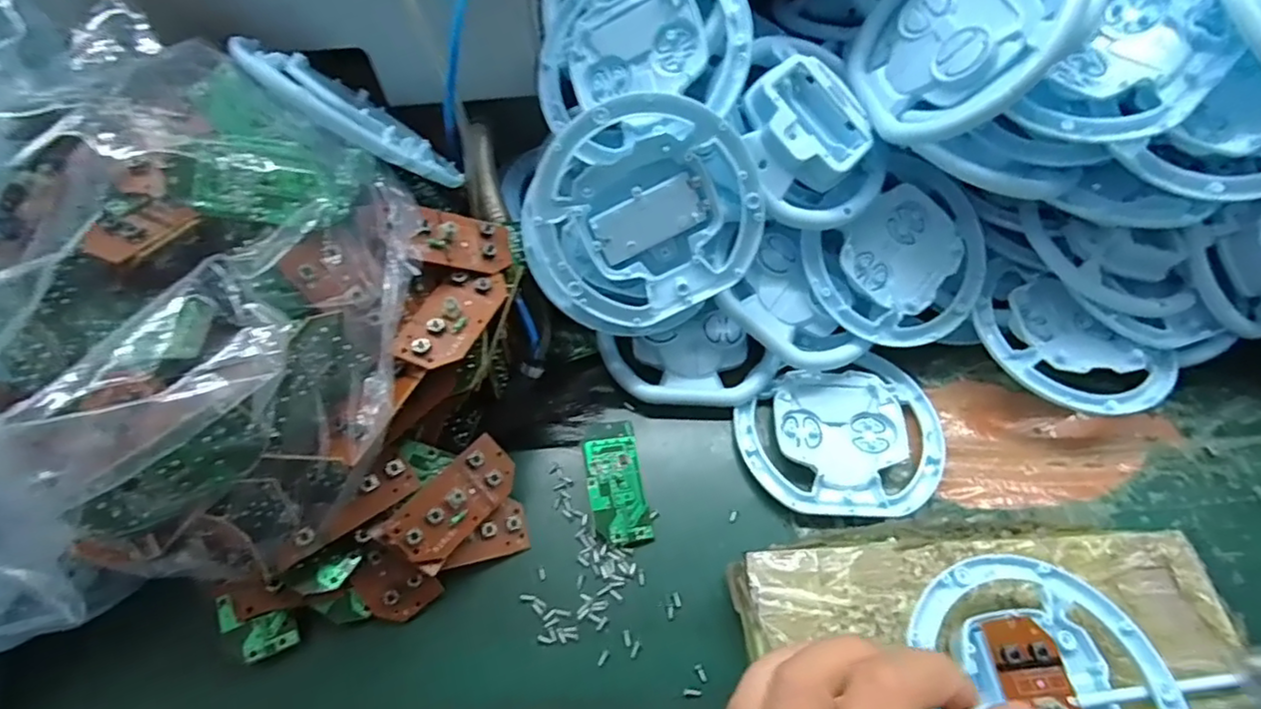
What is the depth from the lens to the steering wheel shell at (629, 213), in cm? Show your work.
Opposite edges: (520, 217), (765, 217)
Real size across the view ≈ 11.8 cm
Size in the image = 765 − 520 = 245 px
Focal length ≈ 610 px
Depth = focal length × real size ÷ size in the image = 610 × 11.8 ÷ 245 = 29.4 cm
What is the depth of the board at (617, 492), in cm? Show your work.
Opposite edges: (601, 422), (629, 547)
Real size across the view ≈ 6.4 cm
Size in the image = √((629 − 601)² + (547 − 422)²) = 128 px
Depth = focal length × real size ÷ size in the image = 610 × 6.4 ÷ 128 = 30.5 cm
